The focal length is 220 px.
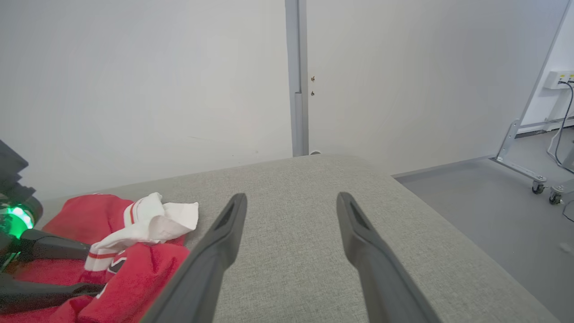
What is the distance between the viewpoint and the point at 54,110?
44.4 centimetres

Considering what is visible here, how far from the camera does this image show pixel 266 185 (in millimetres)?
362

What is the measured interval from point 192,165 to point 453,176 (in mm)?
1138

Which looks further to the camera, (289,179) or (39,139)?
(39,139)

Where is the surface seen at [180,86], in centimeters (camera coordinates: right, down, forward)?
(-23.7, -20.5, 48.9)

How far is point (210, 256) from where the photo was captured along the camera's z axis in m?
0.072

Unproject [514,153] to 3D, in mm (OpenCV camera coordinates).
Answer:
(1270, -140, 1200)

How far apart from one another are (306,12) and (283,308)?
0.617 meters

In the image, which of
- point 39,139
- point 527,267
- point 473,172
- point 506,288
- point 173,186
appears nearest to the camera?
point 506,288

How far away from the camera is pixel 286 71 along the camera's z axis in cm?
53.5

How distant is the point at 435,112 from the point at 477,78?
0.190 m

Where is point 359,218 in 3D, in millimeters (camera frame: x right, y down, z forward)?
(29, 16, 91)

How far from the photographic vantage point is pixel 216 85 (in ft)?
1.670

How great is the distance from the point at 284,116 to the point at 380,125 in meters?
0.369

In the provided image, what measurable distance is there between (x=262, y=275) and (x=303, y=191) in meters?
0.155

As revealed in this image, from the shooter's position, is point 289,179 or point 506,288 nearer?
point 506,288

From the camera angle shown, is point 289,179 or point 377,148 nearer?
point 289,179

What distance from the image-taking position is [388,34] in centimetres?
61.4

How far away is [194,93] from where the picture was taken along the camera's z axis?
505 millimetres

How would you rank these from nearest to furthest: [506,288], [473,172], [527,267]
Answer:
[506,288], [527,267], [473,172]

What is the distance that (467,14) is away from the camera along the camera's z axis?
64.2cm

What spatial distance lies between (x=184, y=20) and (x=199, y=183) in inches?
13.14

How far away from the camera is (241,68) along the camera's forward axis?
50.6cm
